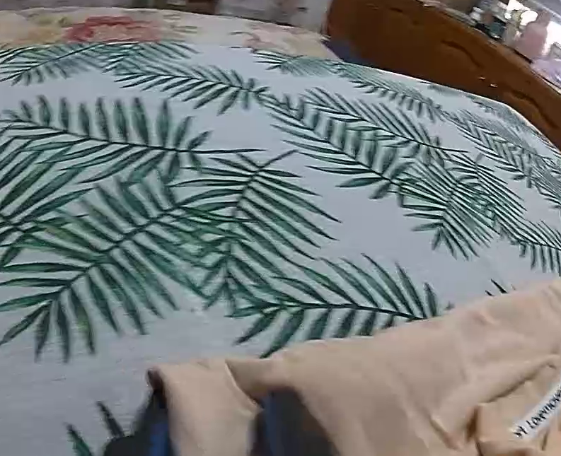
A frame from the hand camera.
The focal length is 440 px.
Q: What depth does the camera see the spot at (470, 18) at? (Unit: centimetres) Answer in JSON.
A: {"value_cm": 163.1}
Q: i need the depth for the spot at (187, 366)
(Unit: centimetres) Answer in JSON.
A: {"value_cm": 11.3}
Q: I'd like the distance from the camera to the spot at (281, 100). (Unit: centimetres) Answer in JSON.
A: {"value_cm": 30.6}
